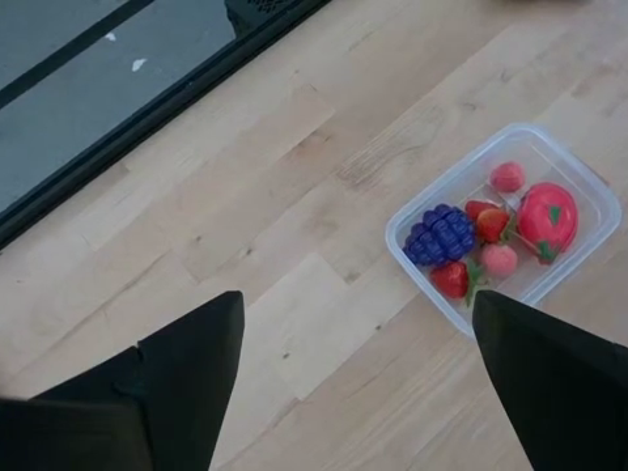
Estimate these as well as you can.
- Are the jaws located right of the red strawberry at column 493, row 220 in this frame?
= No
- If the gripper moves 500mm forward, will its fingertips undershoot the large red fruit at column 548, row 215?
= No
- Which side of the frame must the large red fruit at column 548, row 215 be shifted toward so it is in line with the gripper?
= left
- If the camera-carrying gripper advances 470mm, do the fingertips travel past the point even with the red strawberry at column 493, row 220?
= Yes
